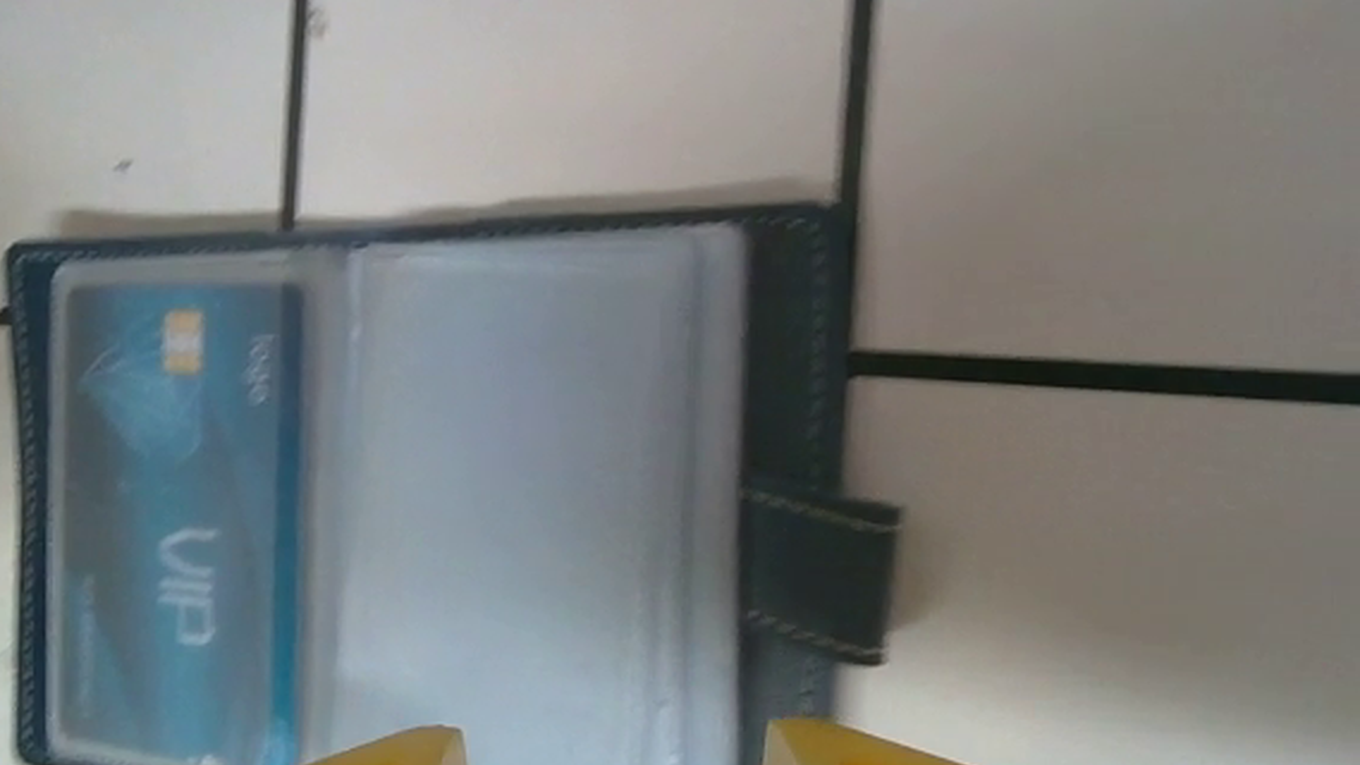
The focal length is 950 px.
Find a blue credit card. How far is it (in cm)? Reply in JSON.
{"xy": [178, 414], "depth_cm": 16.9}
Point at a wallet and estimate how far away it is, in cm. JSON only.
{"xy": [491, 479], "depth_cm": 15.5}
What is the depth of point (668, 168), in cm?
14.5
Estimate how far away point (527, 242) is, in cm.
15.4
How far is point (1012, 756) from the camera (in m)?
0.127
